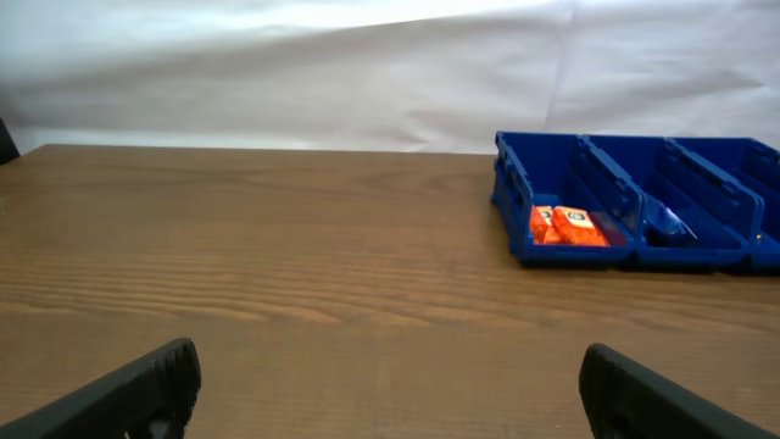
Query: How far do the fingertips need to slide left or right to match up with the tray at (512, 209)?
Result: 11.2 cm to the right
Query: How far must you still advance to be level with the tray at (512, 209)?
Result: 29.5 cm
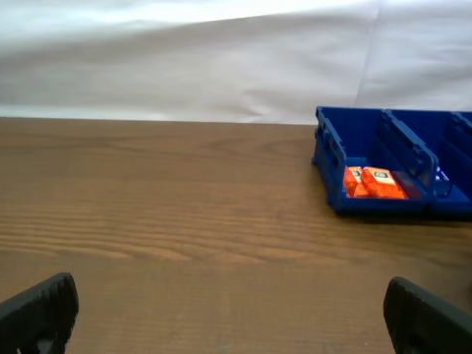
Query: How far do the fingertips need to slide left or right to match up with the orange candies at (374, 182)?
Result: 16.2 cm to the right
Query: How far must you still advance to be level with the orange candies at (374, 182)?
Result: 27.9 cm
